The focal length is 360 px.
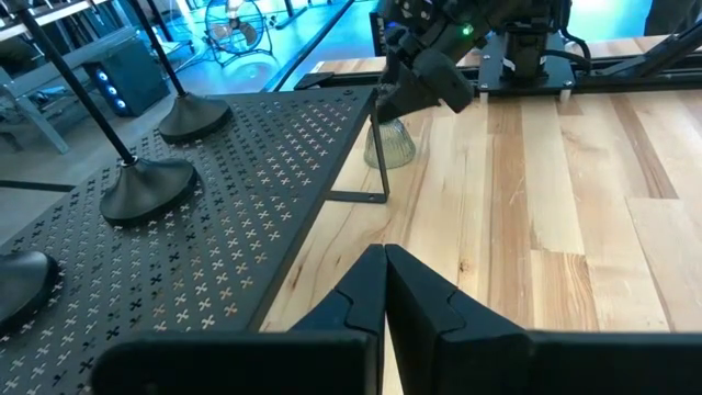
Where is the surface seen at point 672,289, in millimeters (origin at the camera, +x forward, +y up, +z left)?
(279, -70, -254)

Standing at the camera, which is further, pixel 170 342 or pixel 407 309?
pixel 407 309

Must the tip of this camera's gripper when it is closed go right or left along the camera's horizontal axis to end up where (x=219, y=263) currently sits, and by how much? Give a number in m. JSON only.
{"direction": "left", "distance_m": 0.085}

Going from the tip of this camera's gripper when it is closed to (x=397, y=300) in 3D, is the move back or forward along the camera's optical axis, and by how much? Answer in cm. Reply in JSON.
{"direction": "back", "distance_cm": 2.5}

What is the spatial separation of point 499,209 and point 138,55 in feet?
11.374

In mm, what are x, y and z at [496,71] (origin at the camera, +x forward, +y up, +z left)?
(544, 199, -220)

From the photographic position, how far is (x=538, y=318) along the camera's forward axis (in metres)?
0.283

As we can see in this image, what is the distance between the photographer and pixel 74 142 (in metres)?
2.836

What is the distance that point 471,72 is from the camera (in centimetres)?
58.7

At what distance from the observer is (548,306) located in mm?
288

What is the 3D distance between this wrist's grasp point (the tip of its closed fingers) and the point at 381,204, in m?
0.309

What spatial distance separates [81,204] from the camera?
0.909 feet

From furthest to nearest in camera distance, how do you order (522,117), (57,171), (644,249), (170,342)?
1. (57,171)
2. (522,117)
3. (644,249)
4. (170,342)

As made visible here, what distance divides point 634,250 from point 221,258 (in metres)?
0.341

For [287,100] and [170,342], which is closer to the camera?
[170,342]

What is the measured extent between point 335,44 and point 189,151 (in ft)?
11.173

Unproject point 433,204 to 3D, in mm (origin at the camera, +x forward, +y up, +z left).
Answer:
(401, -4, -91)

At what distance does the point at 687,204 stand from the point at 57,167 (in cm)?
332.4

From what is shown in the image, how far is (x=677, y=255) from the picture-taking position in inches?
11.78

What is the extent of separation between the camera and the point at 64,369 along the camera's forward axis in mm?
170

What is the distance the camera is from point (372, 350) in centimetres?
3.8

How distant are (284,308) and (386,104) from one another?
24.5 cm

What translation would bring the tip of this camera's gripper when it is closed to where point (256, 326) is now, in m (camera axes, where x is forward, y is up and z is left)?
(0.063, -0.042, 0.057)

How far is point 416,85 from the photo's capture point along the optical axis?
1.195 ft

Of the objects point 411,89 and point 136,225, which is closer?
point 136,225

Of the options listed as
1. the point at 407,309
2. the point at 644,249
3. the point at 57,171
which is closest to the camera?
the point at 407,309

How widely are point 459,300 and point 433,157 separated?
1.348 feet
